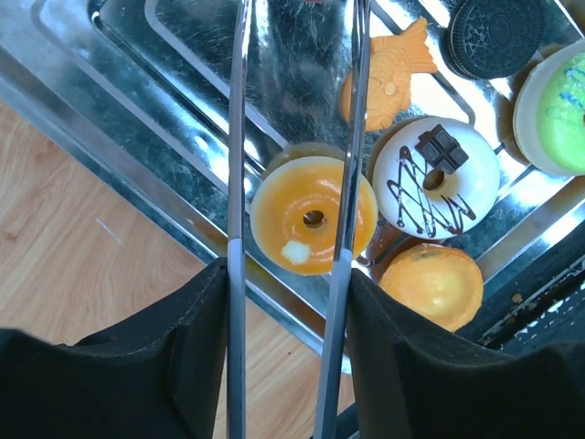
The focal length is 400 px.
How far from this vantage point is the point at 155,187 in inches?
9.35

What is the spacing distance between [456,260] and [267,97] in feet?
0.462

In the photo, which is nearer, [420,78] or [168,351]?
[168,351]

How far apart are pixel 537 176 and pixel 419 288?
0.100 m

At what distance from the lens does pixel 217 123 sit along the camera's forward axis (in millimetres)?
228

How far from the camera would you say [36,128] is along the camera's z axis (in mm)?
230

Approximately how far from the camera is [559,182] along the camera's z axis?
237mm

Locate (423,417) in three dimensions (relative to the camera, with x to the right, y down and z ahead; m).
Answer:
(0.020, 0.031, 0.061)

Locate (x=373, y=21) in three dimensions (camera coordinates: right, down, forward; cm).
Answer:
(4.3, -10.5, 21.0)

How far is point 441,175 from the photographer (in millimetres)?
217

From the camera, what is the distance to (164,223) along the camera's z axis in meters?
0.238

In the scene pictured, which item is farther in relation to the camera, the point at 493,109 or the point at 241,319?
the point at 493,109

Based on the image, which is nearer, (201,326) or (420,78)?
(201,326)

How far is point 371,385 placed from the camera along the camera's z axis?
9.5 centimetres

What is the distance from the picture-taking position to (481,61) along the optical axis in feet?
0.668

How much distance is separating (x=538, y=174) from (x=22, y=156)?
311mm

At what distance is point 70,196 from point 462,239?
0.811 feet
